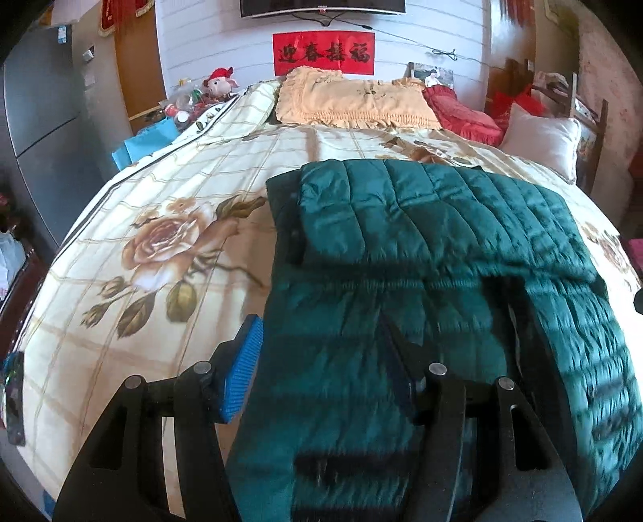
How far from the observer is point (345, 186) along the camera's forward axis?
0.711 ft

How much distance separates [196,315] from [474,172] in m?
0.362

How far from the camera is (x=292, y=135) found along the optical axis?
0.599 m

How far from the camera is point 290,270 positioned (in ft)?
0.689

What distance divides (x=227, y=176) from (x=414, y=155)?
392 millimetres

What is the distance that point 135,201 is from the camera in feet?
1.277

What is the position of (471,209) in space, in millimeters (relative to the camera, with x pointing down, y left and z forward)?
(-52, -146, 197)

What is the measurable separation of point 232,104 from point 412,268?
0.992 metres

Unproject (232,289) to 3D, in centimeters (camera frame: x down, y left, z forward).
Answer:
(2.6, 8.7, 24.1)

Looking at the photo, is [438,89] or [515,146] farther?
[438,89]

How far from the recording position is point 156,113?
2.711 feet

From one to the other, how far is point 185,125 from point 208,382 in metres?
1.145

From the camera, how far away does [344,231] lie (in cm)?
18.8

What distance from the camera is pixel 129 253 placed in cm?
29.2

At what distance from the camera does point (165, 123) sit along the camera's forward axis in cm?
69.9

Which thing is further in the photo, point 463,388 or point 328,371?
point 328,371

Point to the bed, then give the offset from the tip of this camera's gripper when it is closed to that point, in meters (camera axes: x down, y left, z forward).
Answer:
(160, 192), offset (-0.180, 0.319, 0.284)

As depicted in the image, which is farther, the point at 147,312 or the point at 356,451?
the point at 147,312
